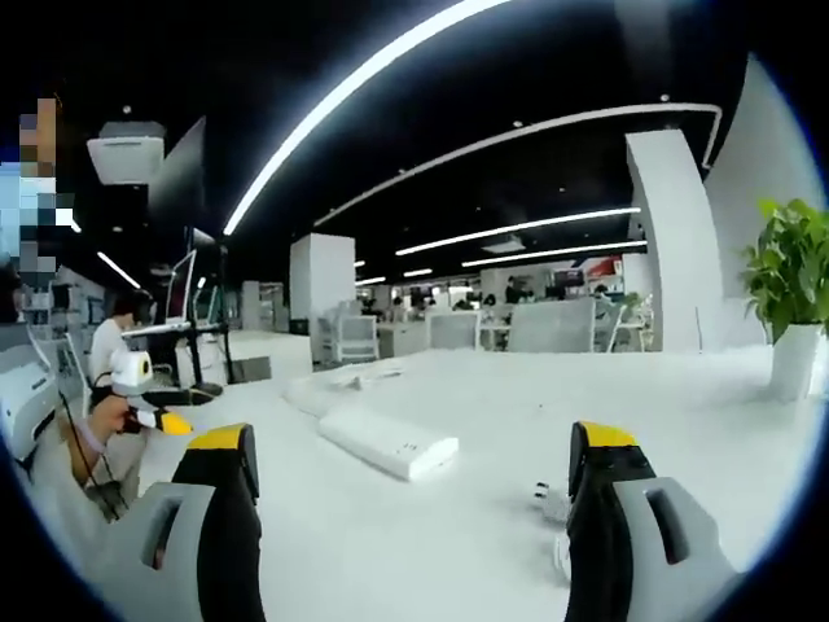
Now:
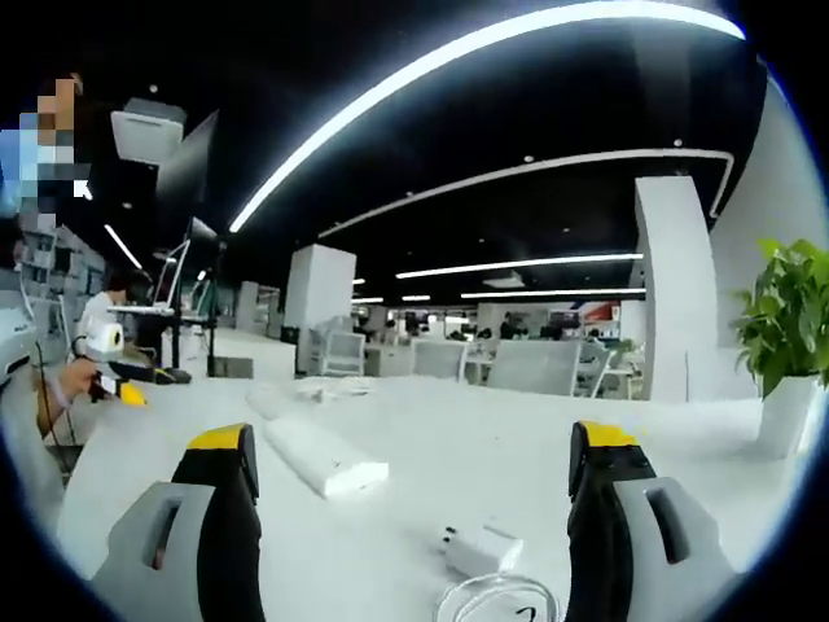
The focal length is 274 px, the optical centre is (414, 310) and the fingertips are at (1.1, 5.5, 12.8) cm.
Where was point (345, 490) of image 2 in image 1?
[426, 470]
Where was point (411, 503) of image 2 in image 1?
[489, 470]
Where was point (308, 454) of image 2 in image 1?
[377, 442]
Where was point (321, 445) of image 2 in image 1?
[386, 431]
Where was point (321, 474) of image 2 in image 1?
[401, 459]
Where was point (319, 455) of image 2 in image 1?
[388, 441]
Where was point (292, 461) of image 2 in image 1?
[358, 452]
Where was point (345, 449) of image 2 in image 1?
[412, 431]
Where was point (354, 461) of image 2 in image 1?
[428, 442]
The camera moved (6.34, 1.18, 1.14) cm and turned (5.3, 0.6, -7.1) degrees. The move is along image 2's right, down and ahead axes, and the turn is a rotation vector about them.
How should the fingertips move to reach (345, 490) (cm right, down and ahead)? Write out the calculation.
In image 1: (426, 470)
Lens distortion: too large to triangulate
Depth by eye ≈ 25.2 cm
Right of the camera ≈ -7.8 cm
Down from the camera ≈ 20.3 cm
From the fingertips = (right, down, depth) - fingertips = (-7.8, 20.3, 25.2) - (1.1, 5.5, 12.8) = (-8.9, 14.8, 12.4) cm
Is that point where the fingertips would close? no
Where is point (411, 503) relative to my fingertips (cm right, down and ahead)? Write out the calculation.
In image 1: (489, 470)
Lens distortion: too large to triangulate
Depth by eye ≈ 25.1 cm
Right of the camera ≈ -0.4 cm
Down from the camera ≈ 21.7 cm
From the fingertips = (right, down, depth) - fingertips = (-0.4, 21.7, 25.1) - (1.1, 5.5, 12.8) = (-1.5, 16.2, 12.3) cm
Is that point where the fingertips would close? no
